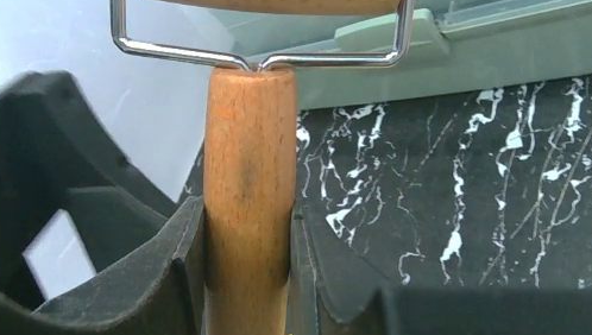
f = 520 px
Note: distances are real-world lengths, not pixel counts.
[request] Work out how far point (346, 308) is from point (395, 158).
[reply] ~465 millimetres
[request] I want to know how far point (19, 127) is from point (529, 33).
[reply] ~377 millimetres
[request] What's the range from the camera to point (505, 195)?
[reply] ~442 millimetres
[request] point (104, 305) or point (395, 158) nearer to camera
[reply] point (104, 305)
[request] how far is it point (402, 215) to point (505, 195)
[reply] ~93 millimetres
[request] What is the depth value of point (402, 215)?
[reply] ~488 millimetres
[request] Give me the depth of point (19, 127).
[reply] ~172 millimetres
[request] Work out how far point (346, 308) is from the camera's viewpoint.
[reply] ~70 millimetres
